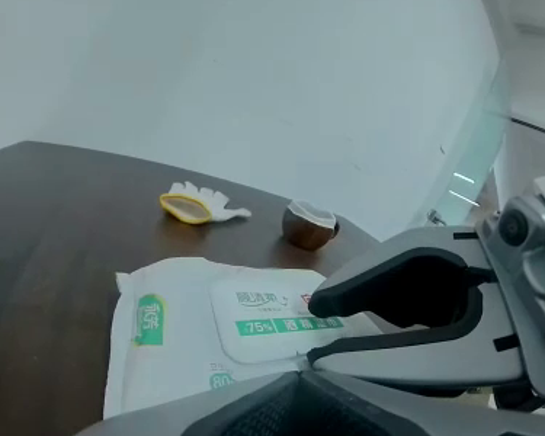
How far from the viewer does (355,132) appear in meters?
0.92

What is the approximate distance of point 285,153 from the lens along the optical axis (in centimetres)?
82.4

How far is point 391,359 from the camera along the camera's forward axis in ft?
0.24

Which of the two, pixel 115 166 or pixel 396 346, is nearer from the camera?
pixel 396 346

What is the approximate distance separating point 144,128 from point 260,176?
405 mm

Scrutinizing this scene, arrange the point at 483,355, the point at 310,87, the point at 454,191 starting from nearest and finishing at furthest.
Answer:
the point at 483,355 → the point at 310,87 → the point at 454,191

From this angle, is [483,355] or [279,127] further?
[279,127]

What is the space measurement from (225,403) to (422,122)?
57.91 inches

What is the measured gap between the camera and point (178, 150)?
66.2 cm

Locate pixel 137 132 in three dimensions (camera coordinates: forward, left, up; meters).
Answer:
(0.593, 0.384, 0.254)

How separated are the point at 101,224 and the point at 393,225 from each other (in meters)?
1.50

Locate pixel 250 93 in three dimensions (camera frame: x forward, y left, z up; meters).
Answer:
(0.688, 0.074, 0.397)

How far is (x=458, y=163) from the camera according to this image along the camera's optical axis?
1.44 meters

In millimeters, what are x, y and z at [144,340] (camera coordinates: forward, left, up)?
(103, 74, -65)

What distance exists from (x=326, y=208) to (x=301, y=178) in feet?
0.70

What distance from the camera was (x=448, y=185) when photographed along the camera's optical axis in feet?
4.86

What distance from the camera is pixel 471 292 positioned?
3.05 inches

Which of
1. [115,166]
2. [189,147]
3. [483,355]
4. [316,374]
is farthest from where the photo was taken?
[189,147]

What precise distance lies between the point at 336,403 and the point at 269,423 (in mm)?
30

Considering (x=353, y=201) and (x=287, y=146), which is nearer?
(x=287, y=146)

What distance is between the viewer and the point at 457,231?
0.359 feet

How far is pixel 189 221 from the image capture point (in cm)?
31.2

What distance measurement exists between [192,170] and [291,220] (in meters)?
0.45
